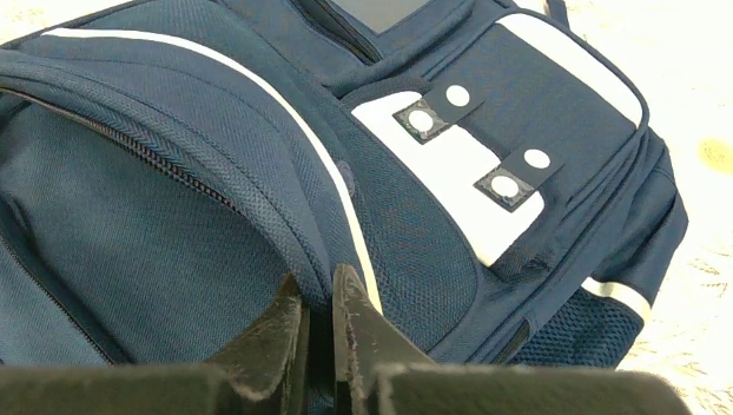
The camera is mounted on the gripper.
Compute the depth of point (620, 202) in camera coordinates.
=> Point (620, 202) sits about 300 millimeters away.
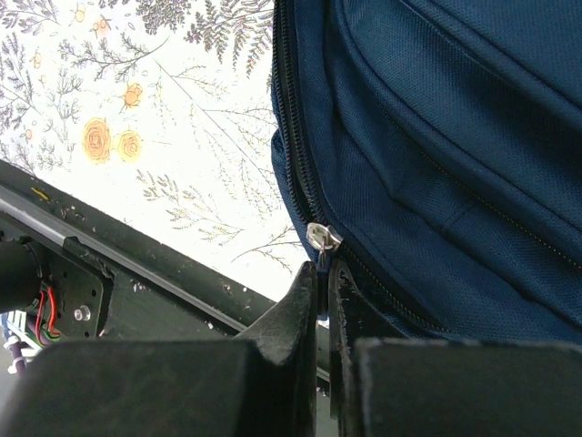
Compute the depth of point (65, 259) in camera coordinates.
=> Point (65, 259) sits about 358 millimeters away.
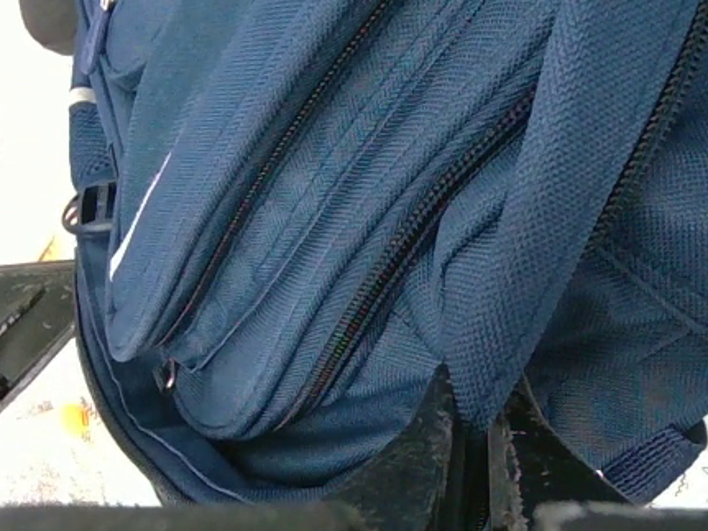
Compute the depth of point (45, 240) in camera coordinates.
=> Point (45, 240) sits about 568 millimeters away.
